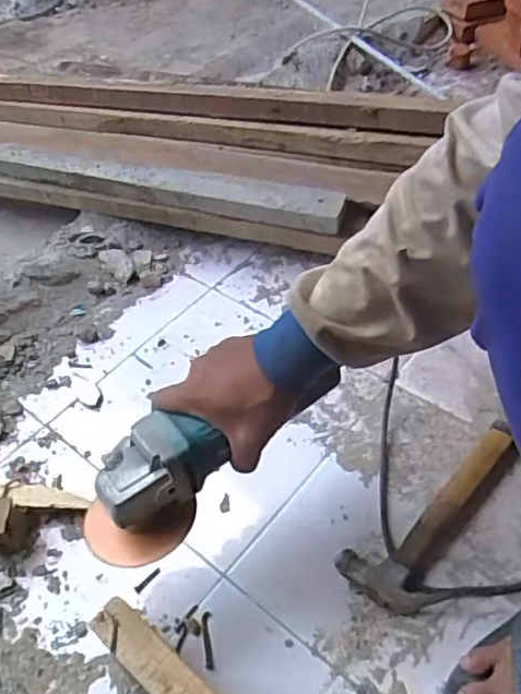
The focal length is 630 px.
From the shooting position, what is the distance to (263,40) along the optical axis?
5.136 ft

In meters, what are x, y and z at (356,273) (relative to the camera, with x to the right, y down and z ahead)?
(0.072, -0.055, 0.470)

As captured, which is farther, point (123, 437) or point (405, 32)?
point (405, 32)

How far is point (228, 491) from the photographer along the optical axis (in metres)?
0.688

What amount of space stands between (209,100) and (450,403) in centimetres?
58.7

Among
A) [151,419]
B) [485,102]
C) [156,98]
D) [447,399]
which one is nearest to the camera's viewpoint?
[485,102]

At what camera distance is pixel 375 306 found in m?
0.470

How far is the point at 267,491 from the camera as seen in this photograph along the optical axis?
0.687 metres

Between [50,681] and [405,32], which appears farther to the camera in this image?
[405,32]

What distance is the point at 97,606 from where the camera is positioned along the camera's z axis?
622mm

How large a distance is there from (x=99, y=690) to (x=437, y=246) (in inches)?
18.75

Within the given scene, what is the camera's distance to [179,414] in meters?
0.540

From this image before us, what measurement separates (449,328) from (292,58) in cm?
90.2

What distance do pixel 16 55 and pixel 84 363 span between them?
3.834 feet

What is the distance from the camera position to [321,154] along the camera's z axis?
0.898m

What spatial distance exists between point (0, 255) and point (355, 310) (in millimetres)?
749

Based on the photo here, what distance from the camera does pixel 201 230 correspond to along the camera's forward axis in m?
0.940

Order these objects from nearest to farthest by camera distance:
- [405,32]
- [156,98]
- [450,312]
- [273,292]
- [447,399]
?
[450,312]
[447,399]
[273,292]
[156,98]
[405,32]

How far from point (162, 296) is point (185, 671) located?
516 millimetres

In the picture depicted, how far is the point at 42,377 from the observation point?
821 mm

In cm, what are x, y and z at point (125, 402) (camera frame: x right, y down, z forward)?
(-16.8, 6.8, 78.8)

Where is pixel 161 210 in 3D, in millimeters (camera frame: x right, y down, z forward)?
(-149, -205, 936)

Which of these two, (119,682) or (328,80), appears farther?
(328,80)
